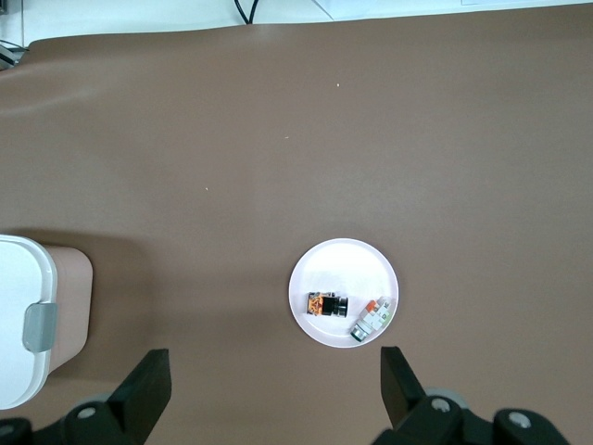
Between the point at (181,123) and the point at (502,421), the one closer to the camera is the point at (502,421).
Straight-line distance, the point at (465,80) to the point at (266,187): 40 cm.
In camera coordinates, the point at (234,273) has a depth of 63 cm.
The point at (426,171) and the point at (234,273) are 38 cm apart.
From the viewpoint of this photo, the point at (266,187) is 63 cm away.
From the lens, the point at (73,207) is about 65 cm away.
